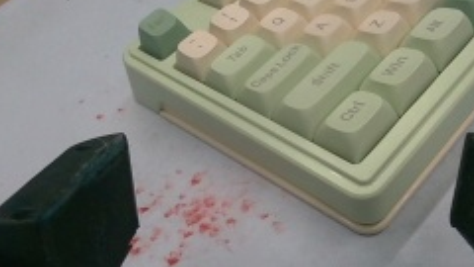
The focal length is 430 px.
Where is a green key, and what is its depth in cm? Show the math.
Position in the image: (162, 30)
Edges: (143, 50), (175, 18)
Apparent size = √((175 - 143)² + (50 - 18)²) = 45 px
True size ≈ 2.0 cm
Depth = focal length · true size / apparent size = 430 · 2.0 / 45 = 19.1 cm
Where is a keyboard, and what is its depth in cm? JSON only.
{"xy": [328, 64], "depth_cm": 15.0}
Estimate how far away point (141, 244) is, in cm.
16.5
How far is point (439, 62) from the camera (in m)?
0.145
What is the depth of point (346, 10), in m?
0.166
